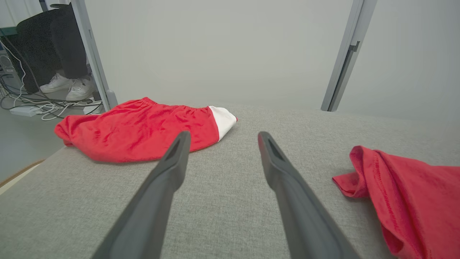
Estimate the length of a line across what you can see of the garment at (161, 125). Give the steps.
Physical span ≈ 25.9 cm
Opposite edges: (73, 145), (228, 111)
Apparent span = √((228 − 73)² + (145 − 111)²) = 159 px
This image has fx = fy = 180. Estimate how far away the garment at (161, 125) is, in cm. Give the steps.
Distance = focal length × physical span / apparent span = 180 × 25.9 / 159 = 29.3 cm
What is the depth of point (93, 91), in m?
1.339
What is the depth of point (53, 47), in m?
1.182
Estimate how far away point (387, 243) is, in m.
0.151
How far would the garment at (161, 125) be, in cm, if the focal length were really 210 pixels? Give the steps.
Distance = focal length × physical span / apparent span = 210 × 25.9 / 159 = 34.2 cm
